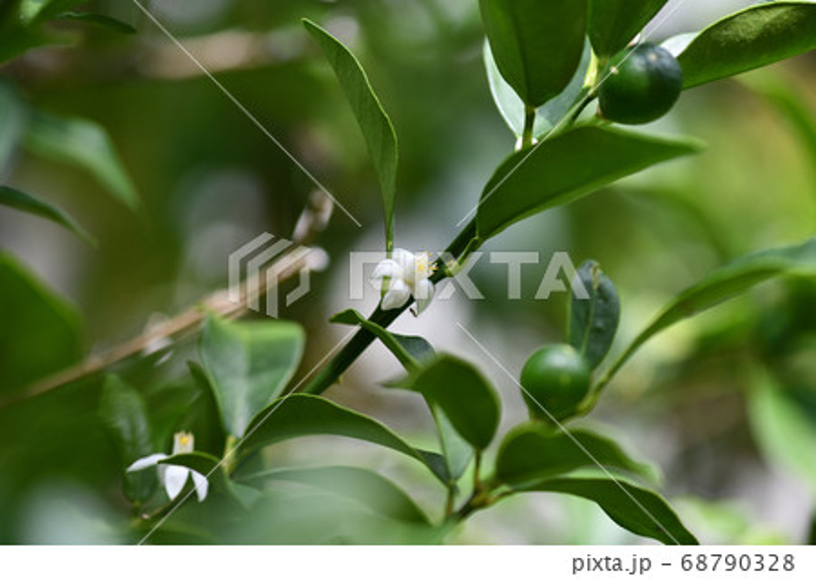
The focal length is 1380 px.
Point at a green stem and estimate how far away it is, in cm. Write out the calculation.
Pixel: (387, 317)
Opposite edges: (303, 392), (476, 231)
Span in pixels = sqrt((476 - 303)^2 + (392 - 231)^2) = 236 px
True span: about 5.3 cm
Depth = focal length * true span / span in pixels = 1380 * 5.3 / 236 = 31.0 cm
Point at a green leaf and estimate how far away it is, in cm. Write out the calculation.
Pixel: (365, 118)
Opposite edges: (309, 20), (392, 247)
Span in pixels = sqrt((392 - 309)^2 + (247 - 20)^2) = 242 px
True span: about 5.3 cm
Depth = focal length * true span / span in pixels = 1380 * 5.3 / 242 = 30.2 cm
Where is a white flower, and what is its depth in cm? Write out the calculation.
Pixel: (174, 472)
Opposite edges: (153, 453), (205, 491)
Span in pixels = sqrt((205 - 153)^2 + (491 - 453)^2) = 64 px
True span: about 1.5 cm
Depth = focal length * true span / span in pixels = 1380 * 1.5 / 64 = 32.3 cm
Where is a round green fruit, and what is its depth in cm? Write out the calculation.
Pixel: (641, 86)
Opposite edges: (604, 116), (673, 57)
Span in pixels = sqrt((673 - 604)^2 + (116 - 57)^2) = 91 px
True span: about 1.9 cm
Depth = focal length * true span / span in pixels = 1380 * 1.9 / 91 = 28.8 cm
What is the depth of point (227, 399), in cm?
33.7
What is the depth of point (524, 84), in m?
0.297
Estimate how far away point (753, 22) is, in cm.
29.6
